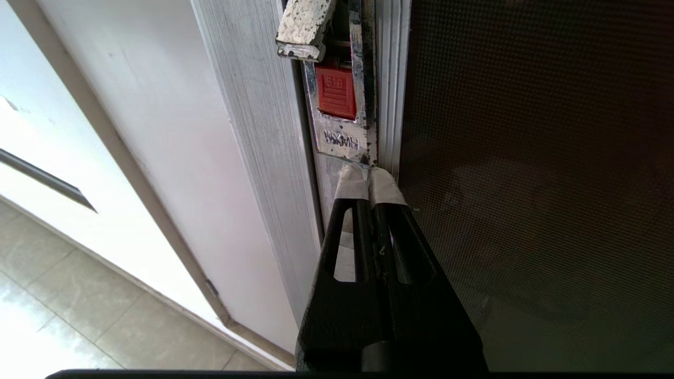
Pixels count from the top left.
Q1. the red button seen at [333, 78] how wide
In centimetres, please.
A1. roughly 1.1 cm

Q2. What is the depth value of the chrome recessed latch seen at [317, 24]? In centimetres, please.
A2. roughly 9.2 cm

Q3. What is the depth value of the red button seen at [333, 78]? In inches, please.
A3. roughly 3.9 in

